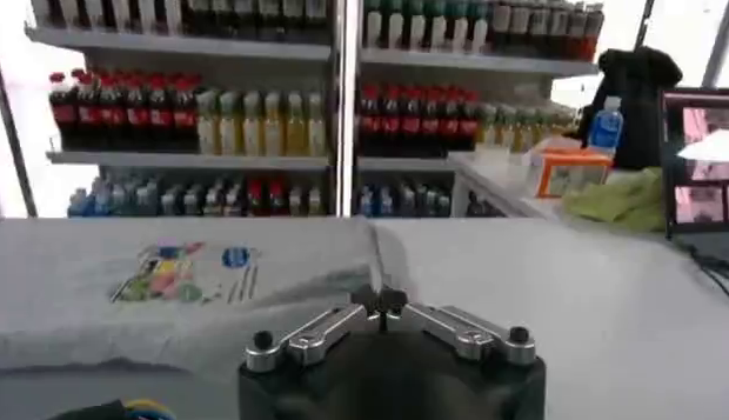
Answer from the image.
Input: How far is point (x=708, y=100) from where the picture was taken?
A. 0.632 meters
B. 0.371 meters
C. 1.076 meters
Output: A
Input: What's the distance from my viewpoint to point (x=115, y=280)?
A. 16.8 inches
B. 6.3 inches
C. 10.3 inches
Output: A
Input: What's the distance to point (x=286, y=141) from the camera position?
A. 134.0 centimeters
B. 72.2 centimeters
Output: A
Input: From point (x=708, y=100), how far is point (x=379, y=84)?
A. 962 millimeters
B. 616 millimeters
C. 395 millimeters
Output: A
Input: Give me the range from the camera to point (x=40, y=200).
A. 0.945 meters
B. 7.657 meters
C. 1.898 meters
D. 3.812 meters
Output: C
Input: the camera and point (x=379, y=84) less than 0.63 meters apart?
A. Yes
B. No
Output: B
